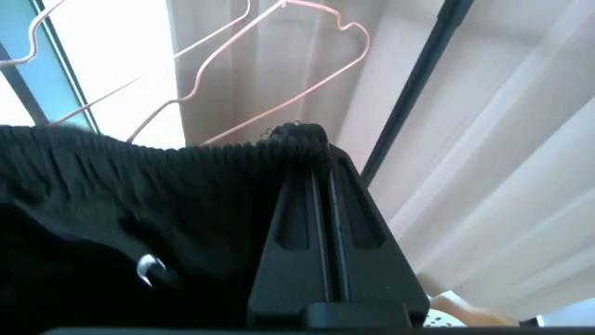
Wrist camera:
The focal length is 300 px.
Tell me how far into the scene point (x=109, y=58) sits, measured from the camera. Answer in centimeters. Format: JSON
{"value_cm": 103.4}
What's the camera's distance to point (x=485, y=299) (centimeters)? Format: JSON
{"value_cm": 122.9}
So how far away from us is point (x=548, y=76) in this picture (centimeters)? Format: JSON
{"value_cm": 53.2}
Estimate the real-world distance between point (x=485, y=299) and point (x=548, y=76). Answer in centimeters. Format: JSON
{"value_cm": 104.3}
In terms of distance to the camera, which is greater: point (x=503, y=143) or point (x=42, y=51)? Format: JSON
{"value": "point (x=42, y=51)"}
